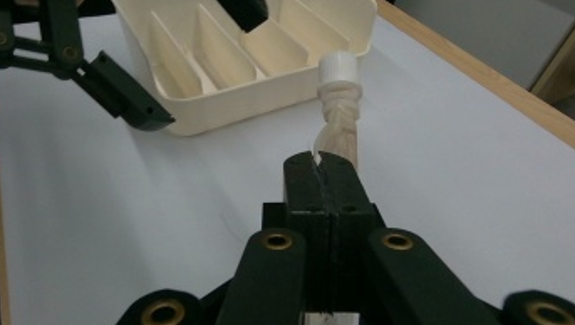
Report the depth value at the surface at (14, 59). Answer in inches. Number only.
5.4

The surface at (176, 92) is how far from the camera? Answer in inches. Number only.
13.7

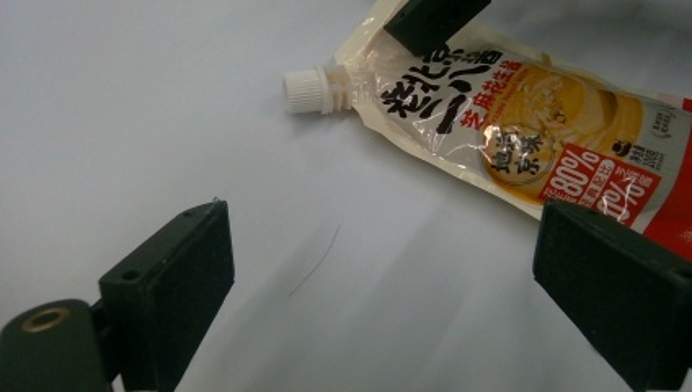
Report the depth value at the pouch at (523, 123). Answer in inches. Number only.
5.4

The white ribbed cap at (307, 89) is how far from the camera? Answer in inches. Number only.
5.9

